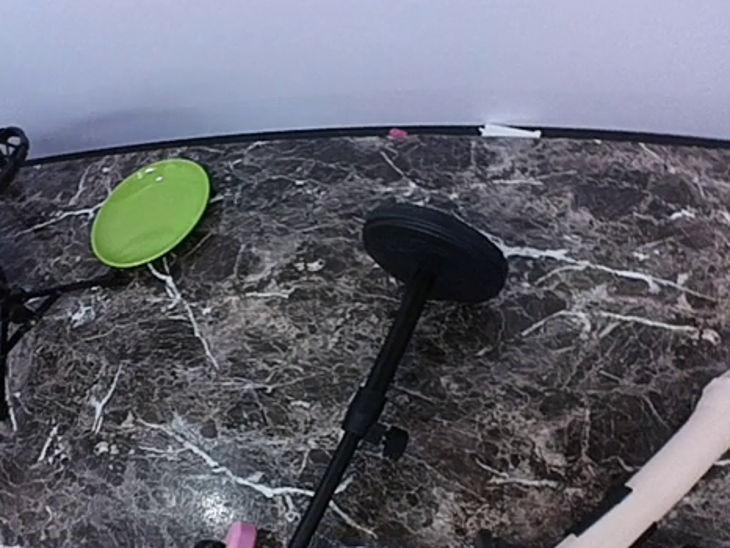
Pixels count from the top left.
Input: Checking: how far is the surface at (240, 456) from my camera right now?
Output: about 0.396 meters
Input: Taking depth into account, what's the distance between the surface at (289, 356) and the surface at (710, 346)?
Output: about 0.346 meters
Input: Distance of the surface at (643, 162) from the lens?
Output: about 0.475 meters
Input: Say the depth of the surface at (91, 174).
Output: about 0.649 meters
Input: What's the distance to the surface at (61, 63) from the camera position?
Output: about 0.575 meters
